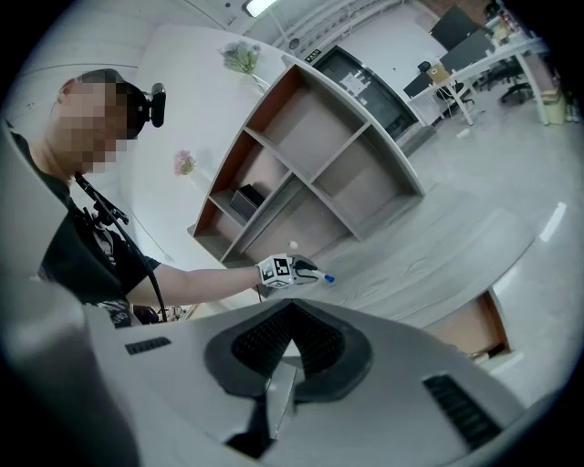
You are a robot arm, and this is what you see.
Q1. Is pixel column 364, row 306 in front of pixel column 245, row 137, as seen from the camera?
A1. yes

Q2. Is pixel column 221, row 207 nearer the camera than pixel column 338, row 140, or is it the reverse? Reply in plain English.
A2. Measured from the camera, the closer of pixel column 221, row 207 and pixel column 338, row 140 is pixel column 338, row 140.

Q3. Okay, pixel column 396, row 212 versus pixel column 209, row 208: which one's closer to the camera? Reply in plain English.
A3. Looking at pixel column 396, row 212 and pixel column 209, row 208, the camera sits closer to pixel column 396, row 212.

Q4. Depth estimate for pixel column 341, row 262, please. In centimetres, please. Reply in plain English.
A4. In camera coordinates, pixel column 341, row 262 has a depth of 45.8cm.

